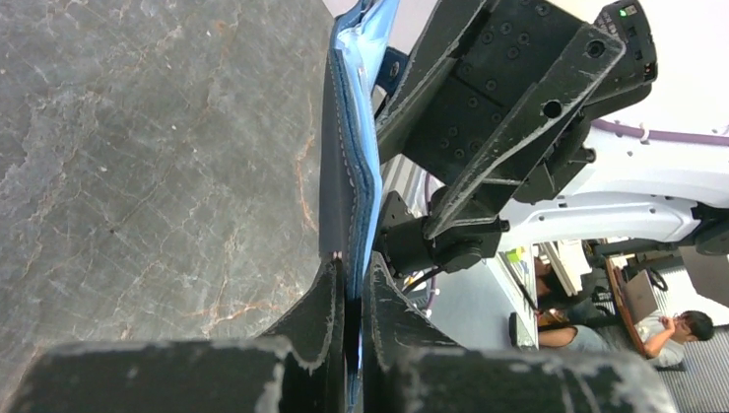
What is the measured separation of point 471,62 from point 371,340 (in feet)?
0.583

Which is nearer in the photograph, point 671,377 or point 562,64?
point 562,64

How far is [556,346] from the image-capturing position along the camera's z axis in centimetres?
308.3

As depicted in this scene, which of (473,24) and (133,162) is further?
(133,162)

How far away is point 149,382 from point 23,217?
10.40 inches

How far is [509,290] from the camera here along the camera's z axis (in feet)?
2.986

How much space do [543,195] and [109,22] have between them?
36.0 centimetres

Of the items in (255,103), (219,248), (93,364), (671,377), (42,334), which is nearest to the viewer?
(93,364)

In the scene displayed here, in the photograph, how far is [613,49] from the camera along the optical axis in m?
0.187

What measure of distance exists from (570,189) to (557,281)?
1.193 m

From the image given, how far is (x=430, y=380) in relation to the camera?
0.033 meters

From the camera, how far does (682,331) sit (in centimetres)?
290.3

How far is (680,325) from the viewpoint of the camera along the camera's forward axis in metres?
2.915

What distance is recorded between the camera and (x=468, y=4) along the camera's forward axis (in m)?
0.198

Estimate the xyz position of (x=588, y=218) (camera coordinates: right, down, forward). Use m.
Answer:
(0.224, 0.012, 0.425)

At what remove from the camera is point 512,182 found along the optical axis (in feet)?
0.707

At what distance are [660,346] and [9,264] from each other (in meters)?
3.609

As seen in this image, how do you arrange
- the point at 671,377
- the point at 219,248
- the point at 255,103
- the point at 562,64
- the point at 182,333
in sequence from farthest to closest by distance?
1. the point at 671,377
2. the point at 255,103
3. the point at 219,248
4. the point at 182,333
5. the point at 562,64

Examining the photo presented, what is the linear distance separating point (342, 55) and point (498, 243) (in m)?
0.368

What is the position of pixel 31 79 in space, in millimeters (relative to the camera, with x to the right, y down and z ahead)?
(-207, -79, 259)

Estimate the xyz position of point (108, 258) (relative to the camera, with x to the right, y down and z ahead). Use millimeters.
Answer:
(-160, 33, 263)

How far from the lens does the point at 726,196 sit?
379mm

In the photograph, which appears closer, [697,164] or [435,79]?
[435,79]
